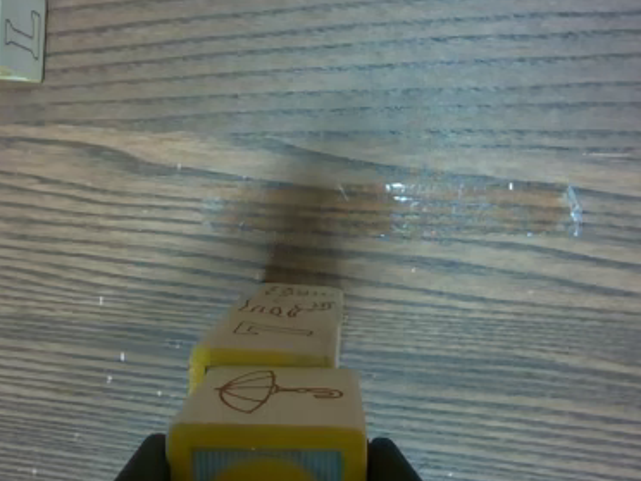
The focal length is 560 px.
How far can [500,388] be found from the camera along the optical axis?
20.1 centimetres

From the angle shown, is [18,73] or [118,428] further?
[118,428]

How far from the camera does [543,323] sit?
19.9 cm

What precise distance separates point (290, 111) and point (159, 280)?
0.255 feet

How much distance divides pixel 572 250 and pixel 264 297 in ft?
0.354

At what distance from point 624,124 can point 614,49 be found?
0.082ft

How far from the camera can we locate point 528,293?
19.8cm

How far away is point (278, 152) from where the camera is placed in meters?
0.199

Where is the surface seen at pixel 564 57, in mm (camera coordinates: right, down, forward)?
(81, -60, 192)

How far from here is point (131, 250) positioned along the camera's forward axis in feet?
0.668

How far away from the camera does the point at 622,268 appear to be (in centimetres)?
19.6

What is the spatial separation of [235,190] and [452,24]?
0.093 m

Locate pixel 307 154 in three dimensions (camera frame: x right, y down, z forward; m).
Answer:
(-0.005, -0.030, 0.199)

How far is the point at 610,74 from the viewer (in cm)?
19.2

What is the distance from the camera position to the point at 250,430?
8.0cm

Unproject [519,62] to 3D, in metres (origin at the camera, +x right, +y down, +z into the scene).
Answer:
(0.066, -0.059, 0.193)

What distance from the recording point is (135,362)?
8.14 inches

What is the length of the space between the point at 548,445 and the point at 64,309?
0.609 ft

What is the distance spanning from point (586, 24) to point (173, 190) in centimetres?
15.1
